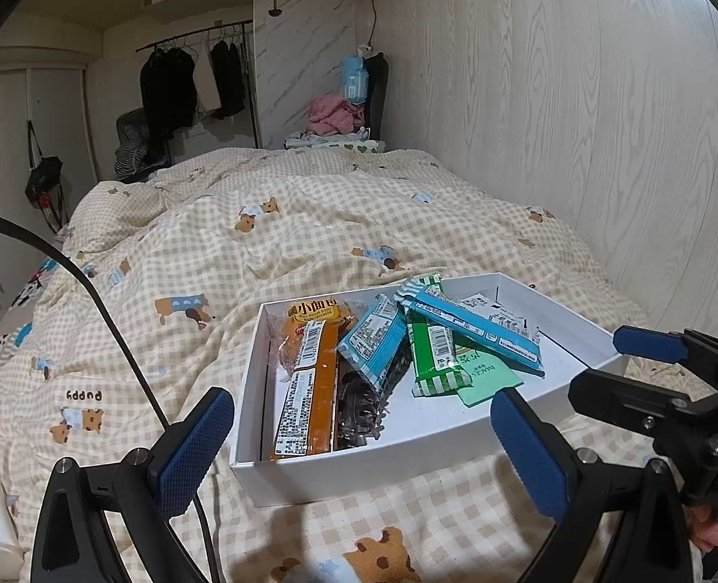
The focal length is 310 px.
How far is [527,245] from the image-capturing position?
434 mm

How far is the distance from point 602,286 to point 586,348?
38.4 cm

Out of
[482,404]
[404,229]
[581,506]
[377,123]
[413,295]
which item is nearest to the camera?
[581,506]

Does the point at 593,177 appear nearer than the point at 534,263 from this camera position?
No

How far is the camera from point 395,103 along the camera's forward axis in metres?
1.326

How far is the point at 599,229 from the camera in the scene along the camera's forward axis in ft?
1.691

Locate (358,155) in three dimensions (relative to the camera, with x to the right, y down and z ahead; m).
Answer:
(-0.004, -0.526, 1.103)

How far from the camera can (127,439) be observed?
20.9 cm

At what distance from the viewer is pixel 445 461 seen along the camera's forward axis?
0.134 m

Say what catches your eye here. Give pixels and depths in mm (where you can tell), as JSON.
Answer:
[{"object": "bed", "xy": [320, 222], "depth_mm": 431}, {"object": "wood-grain wall", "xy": [595, 112]}, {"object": "orange bread packet", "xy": [310, 377], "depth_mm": 185}, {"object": "green-striped packet", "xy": [435, 362], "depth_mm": 204}, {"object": "white shallow box", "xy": [350, 477], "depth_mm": 123}, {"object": "black cable", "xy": [95, 302]}]

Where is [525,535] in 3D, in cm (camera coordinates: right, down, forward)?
(8.0, 11.6, 9.6)

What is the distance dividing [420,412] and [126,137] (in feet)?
9.006

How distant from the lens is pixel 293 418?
16.3cm

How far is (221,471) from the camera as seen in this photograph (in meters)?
0.159

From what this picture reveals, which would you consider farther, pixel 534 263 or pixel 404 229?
pixel 404 229

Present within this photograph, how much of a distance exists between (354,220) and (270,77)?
184.1 cm

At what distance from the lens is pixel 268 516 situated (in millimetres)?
119

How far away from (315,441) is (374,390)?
2.14 inches
